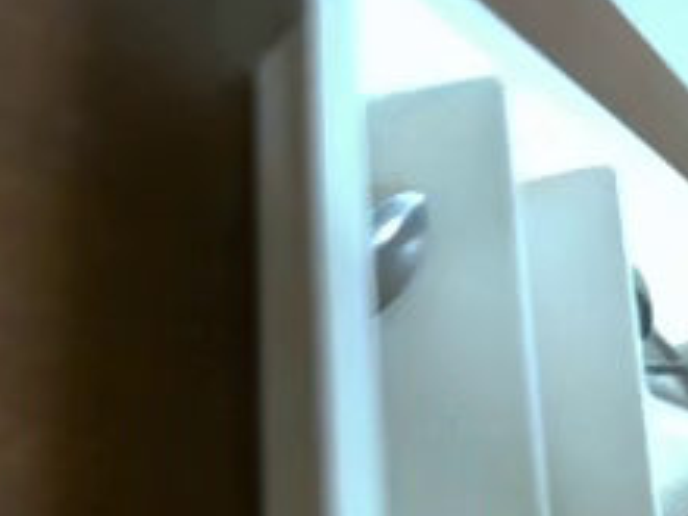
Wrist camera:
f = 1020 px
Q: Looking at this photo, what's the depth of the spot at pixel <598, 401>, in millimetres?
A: That's 358 millimetres.
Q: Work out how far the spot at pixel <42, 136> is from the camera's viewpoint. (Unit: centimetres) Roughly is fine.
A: 25 centimetres from the camera.
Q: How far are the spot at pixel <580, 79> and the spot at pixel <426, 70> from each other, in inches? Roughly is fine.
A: About 8 inches.
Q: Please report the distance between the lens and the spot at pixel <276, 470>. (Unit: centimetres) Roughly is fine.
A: Around 26 centimetres.
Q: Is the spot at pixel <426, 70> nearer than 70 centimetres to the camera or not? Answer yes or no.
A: yes
